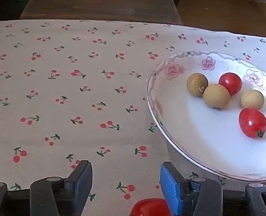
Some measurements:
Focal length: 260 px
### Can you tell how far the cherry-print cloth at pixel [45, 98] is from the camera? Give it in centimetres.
27.0 cm

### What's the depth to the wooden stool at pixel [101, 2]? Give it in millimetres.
438 mm

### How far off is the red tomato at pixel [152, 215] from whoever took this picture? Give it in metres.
0.181 m

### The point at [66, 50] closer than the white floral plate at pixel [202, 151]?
no

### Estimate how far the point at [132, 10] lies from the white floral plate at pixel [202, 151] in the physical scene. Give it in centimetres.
28.6 cm

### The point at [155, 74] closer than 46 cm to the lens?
yes

